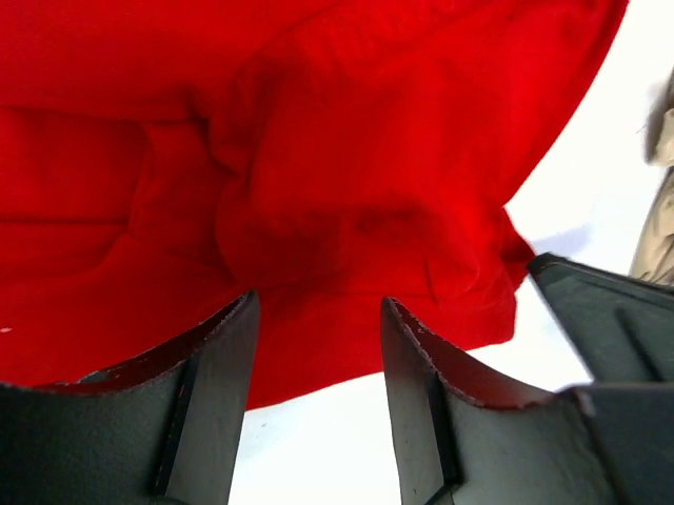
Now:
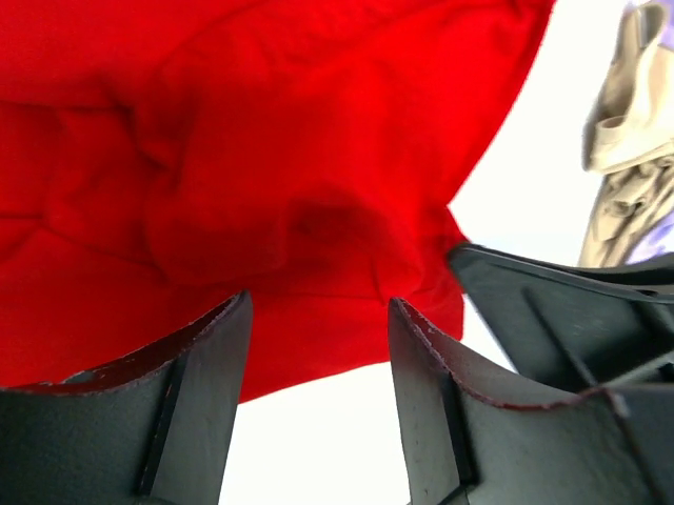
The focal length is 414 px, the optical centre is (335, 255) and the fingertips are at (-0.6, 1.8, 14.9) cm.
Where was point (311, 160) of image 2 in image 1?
[373, 163]
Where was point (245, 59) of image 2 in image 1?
[315, 65]
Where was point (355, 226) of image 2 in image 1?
[414, 227]
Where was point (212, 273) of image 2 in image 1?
[276, 273]
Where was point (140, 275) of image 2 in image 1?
[210, 276]
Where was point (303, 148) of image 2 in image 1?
[366, 151]
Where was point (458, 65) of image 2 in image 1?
[523, 62]
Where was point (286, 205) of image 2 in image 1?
[348, 209]
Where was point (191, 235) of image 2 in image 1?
[259, 238]
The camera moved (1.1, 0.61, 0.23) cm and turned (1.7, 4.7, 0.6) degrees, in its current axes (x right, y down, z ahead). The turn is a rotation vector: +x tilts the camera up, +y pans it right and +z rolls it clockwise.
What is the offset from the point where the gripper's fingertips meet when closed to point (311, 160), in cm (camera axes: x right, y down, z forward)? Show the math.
Same point in image 1: (373, 163)
Lens distortion: small
Corrected for the turn = (373, 163) rotated by (-1.7, -4.7, -0.6) degrees = (338, 176)
Disparity in x = 338 - 311 = 27 px
Pixels from centre = 338 - 335 = 3 px
Depth = (focal length × move right - pixels from centre × move ahead) / disparity = (414 × 1.1 - 3 × 0.23) / 27 = (455.4 - 0.69) / 27 = 454.71 / 27 = 16.8 cm
Right of the camera = (x - centre x) × depth / focal length = (311 - 335) × 16.8 / 414 = -1.0 cm
Down from the camera = (y - centre y) × depth / focal length = (160 - 255) × 16.8 / 414 = -3.9 cm
From the fingertips = (right, down, depth) - fingertips = (-1.0, -3.9, 16.8) - (-0.6, 1.8, 14.9) = (-0.4, -5.7, 1.9) cm
Would closing now pinch that exact spot? no
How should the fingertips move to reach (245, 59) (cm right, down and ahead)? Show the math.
Same point in image 1: (315, 65)
Lens distortion: small
Corrected for the turn = (315, 65) rotated by (-1.7, -4.7, -0.6) degrees = (279, 79)
Disparity in x = 279 - 245 = 34 px
Pixels from centre = 279 - 335 = -56 px
Depth = (focal length × move right - pixels from centre × move ahead) / disparity = (414 × 1.1 - (-56) × 0.23) / 34 = (455.4 - (-12.88)) / 34 = 468.28 / 34 = 13.8 cm
Right of the camera = (x - centre x) × depth / focal length = (245 - 335) × 13.8 / 414 = -3.0 cm
Down from the camera = (y - centre y) × depth / focal length = (59 - 255) × 13.8 / 414 = -6.5 cm
From the fingertips = (right, down, depth) - fingertips = (-3.0, -6.5, 13.8) - (-0.6, 1.8, 14.9) = (-2.4, -8.3, -1.1) cm
Would closing now pinch that exact spot? no
